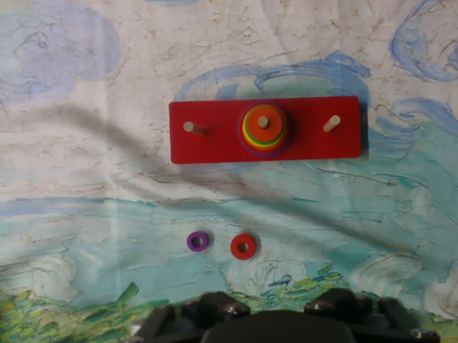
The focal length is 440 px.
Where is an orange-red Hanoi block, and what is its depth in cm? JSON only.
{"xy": [258, 129], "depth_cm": 38.1}
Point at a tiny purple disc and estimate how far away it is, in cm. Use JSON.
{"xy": [198, 235], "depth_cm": 42.3}
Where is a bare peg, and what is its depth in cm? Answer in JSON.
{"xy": [335, 119], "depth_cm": 36.5}
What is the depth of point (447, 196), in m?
0.429
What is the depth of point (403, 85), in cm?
43.1
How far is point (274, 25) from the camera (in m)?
0.432
